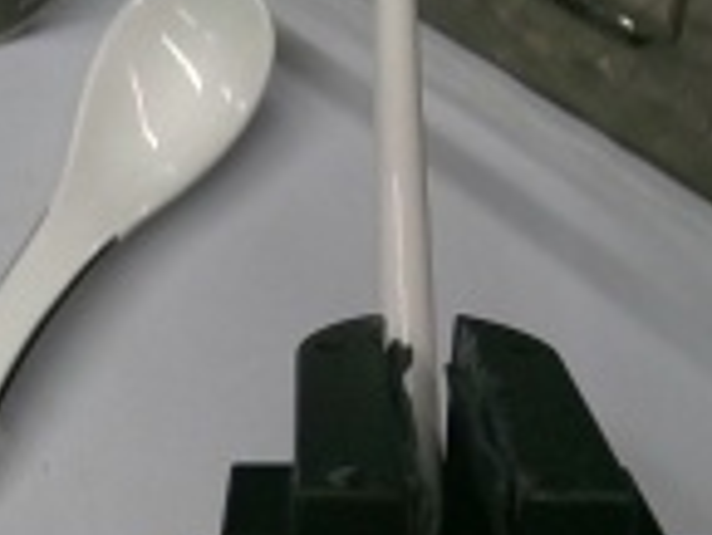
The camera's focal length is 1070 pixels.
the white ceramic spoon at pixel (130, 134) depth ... 0.24 m
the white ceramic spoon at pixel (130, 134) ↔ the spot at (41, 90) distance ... 0.04 m
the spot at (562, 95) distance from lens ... 0.24 m
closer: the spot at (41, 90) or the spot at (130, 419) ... the spot at (130, 419)
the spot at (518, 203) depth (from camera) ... 0.23 m
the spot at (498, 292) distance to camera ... 0.22 m
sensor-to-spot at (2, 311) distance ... 0.21 m
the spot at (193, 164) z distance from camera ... 0.23 m
